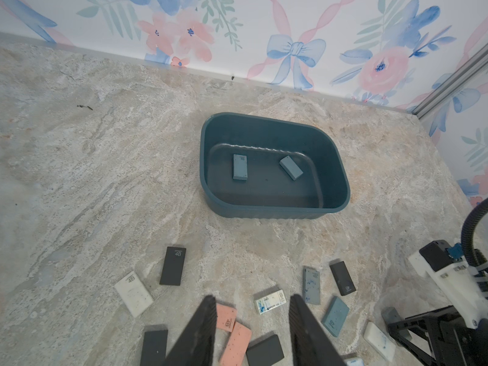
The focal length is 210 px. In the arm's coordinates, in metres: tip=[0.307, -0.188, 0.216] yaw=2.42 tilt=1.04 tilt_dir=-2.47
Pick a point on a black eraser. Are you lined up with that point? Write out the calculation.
Black eraser: at (171, 272)
Going straight down, the gripper lands at: (208, 313)
Offset right in the image ≈ -0.053 m
Offset up in the image ≈ 0.042 m
Image right, in the arm's axes = (cos(yaw), sin(yaw)) = (cos(2.42), sin(2.42)) = (-0.751, 0.661)
Image up, in the arm's axes = (-sin(yaw), cos(yaw)) = (-0.661, -0.751)
Move = offset right × image right + offset up × image up = -0.053 × (-0.751, 0.661) + 0.042 × (-0.661, -0.751) = (0.012, -0.067) m
Target = tip + move = (0.307, -0.188) + (0.012, -0.067) = (0.319, -0.255) m
Distance to move = √(0.012² + (-0.067)²) = 0.068 m
Lined up (within 0.02 m)? 0.068 ≥ 0.02, so no
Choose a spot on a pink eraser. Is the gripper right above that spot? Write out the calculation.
Pink eraser: at (226, 313)
Going straight down, the gripper lands at: (208, 313)
Offset right in the image ≈ 0.021 m
Offset up in the image ≈ 0.000 m
Image right, in the arm's axes = (cos(yaw), sin(yaw)) = (cos(2.42), sin(2.42)) = (-0.751, 0.661)
Image up, in the arm's axes = (-sin(yaw), cos(yaw)) = (-0.661, -0.751)
Move = offset right × image right + offset up × image up = 0.021 × (-0.751, 0.661) + 0.000 × (-0.661, -0.751) = (-0.016, 0.014) m
Target = tip + move = (0.307, -0.188) + (-0.016, 0.014) = (0.291, -0.174) m
Distance to move = √((-0.016)² + 0.014²) = 0.021 m
Lined up (within 0.02 m)? 0.021 ≥ 0.02, so no
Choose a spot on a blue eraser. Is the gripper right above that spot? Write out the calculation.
Blue eraser: at (293, 170)
Going straight down, the gripper lands at: (208, 313)
Offset right in the image ≈ 0.134 m
Offset up in the image ≈ 0.220 m
Image right, in the arm's axes = (cos(yaw), sin(yaw)) = (cos(2.42), sin(2.42)) = (-0.751, 0.661)
Image up, in the arm's axes = (-sin(yaw), cos(yaw)) = (-0.661, -0.751)
Move = offset right × image right + offset up × image up = 0.134 × (-0.751, 0.661) + 0.220 × (-0.661, -0.751) = (-0.246, -0.077) m
Target = tip + move = (0.307, -0.188) + (-0.246, -0.077) = (0.061, -0.265) m
Distance to move = √((-0.246)² + (-0.077)²) = 0.258 m
Lined up (within 0.02 m)? 0.258 ≥ 0.02, so no
